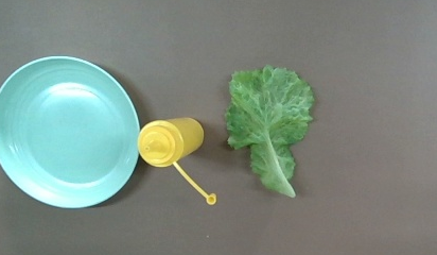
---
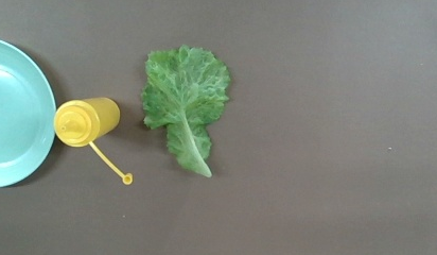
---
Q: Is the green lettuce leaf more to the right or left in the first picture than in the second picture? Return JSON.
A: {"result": "right"}
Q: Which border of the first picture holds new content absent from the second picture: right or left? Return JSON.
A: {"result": "left"}
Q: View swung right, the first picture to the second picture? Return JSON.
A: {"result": "yes"}
